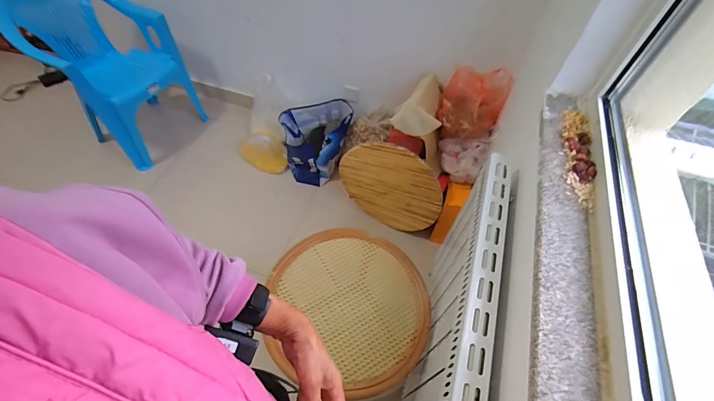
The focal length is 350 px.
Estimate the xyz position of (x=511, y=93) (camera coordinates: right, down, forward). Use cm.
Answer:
(63.7, -44.0, 142.5)

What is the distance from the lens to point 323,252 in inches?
41.20

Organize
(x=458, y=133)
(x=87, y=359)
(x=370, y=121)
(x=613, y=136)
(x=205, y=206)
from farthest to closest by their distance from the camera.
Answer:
(x=205, y=206)
(x=370, y=121)
(x=458, y=133)
(x=613, y=136)
(x=87, y=359)

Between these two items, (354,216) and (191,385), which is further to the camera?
(354,216)

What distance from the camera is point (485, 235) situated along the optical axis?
79.4 cm

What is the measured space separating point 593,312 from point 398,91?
1345 mm

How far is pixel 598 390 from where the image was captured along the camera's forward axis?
499 mm

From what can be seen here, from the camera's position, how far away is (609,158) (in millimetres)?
719

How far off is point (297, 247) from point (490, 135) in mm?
916

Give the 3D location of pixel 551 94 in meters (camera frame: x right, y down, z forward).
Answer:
(0.517, -0.282, 0.923)

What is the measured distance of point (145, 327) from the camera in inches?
7.16

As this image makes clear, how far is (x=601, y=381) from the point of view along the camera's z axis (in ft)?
1.656

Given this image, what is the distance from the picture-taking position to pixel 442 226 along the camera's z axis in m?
1.541

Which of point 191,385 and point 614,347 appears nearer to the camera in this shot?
point 191,385

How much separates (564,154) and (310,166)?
1.184m

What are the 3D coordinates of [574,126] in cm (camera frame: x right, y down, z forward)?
(51.9, -17.7, 82.7)

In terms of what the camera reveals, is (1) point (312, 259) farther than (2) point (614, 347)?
Yes

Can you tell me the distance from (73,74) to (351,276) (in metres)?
1.455

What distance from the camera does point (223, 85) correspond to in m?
1.967

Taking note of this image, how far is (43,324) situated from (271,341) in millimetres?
841

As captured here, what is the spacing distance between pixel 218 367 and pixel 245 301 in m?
0.196

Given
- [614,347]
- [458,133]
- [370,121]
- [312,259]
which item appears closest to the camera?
[614,347]

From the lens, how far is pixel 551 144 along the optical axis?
2.628 ft
